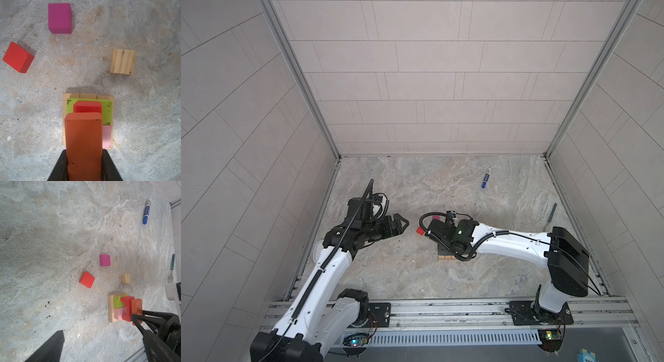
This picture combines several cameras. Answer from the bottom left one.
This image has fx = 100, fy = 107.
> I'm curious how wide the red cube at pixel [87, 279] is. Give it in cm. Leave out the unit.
3
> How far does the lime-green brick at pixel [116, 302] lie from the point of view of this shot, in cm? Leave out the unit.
29
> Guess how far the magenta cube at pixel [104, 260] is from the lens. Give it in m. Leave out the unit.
0.29
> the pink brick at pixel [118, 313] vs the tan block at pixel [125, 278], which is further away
tan block
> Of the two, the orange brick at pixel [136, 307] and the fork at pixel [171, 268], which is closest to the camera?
orange brick
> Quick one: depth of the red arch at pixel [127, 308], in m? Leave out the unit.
0.28
